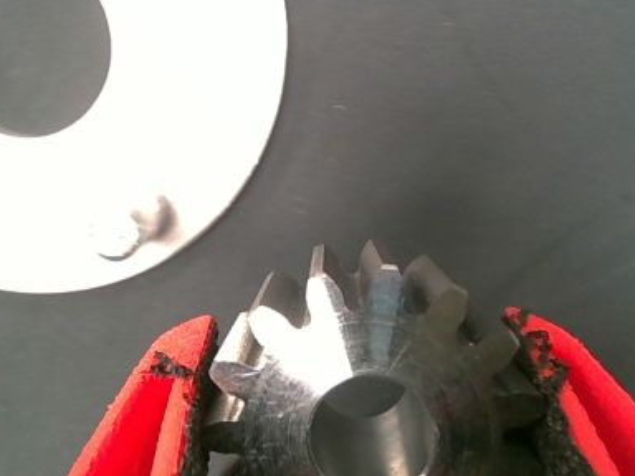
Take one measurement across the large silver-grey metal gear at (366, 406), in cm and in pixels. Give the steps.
Real size ≈ 4.2 cm
Edge pixels: (214, 406), (543, 406)
Size in the image = 543 - 214 = 329 px
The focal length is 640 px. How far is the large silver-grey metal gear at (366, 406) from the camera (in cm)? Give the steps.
Distance = focal length × real size / size in the image = 640 × 4.2 / 329 = 8.2 cm
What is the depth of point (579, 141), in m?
0.173
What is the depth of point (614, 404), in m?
0.075
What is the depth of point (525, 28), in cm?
16.8
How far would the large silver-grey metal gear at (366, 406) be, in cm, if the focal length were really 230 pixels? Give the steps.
Distance = focal length × real size / size in the image = 230 × 4.2 / 329 = 2.9 cm
